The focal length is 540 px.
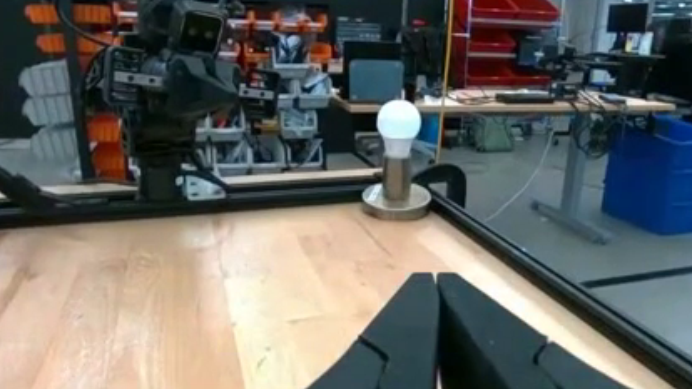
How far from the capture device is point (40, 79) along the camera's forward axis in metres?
2.484

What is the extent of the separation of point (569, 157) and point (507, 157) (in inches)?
56.10

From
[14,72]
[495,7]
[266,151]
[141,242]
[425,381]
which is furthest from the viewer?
[495,7]

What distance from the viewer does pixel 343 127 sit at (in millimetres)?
3766

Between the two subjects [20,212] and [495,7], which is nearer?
[20,212]

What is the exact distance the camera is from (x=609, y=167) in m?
3.152

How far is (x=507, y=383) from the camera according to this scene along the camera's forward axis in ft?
0.201

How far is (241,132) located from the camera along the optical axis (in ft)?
7.611

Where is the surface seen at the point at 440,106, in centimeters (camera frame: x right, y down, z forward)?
(41.2, -38.3, 233.4)

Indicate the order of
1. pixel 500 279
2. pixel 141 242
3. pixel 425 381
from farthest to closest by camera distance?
1. pixel 141 242
2. pixel 500 279
3. pixel 425 381

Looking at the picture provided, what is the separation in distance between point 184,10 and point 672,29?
5.243 m

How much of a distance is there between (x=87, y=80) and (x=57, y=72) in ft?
6.012

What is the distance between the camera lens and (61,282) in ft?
1.780

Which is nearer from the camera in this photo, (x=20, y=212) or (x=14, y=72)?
(x=20, y=212)

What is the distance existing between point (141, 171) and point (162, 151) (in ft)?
0.132

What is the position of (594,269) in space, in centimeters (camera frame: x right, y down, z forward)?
(119.0, 36.1, 251.2)

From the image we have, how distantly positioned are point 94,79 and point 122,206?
0.280 meters

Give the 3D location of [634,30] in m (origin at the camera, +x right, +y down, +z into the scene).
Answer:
(2.529, -1.437, 4.588)

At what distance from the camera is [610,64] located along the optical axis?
13.565 ft

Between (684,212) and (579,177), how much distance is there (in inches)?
23.77

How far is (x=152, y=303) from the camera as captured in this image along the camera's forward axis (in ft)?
1.662

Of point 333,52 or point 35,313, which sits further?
point 333,52

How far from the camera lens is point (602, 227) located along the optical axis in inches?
118.34
